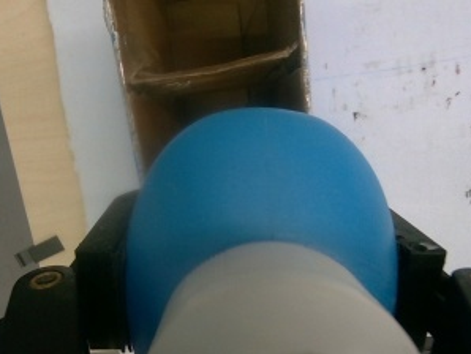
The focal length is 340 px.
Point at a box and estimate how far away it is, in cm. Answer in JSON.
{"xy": [212, 54], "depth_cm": 34.0}
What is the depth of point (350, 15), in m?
0.329
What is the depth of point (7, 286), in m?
1.146
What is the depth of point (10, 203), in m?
1.086
